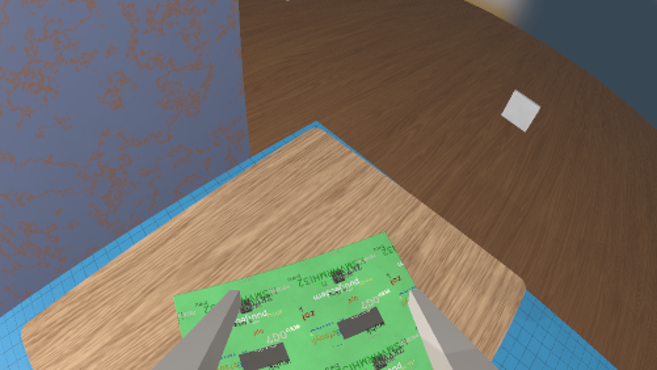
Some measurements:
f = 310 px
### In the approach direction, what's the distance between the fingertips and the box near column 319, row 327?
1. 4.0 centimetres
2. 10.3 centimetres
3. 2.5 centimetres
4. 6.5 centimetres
2

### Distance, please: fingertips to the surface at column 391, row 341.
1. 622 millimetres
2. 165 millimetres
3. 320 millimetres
2

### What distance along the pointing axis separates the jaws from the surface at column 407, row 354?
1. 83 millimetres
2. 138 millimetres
1

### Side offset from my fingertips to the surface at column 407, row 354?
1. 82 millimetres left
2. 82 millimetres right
2

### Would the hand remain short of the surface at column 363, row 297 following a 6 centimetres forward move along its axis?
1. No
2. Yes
2

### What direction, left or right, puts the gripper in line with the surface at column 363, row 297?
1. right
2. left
1

